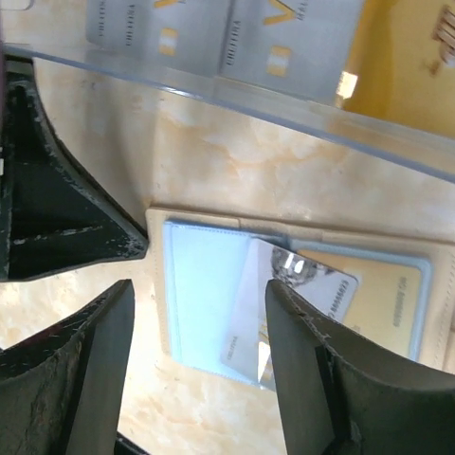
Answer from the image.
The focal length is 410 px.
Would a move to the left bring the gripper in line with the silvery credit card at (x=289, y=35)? No
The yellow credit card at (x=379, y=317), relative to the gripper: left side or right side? right
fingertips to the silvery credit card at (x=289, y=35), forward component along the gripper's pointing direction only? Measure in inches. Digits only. 3.3
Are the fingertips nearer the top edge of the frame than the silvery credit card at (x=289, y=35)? No
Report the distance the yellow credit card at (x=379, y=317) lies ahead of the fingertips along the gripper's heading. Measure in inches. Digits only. 0.6
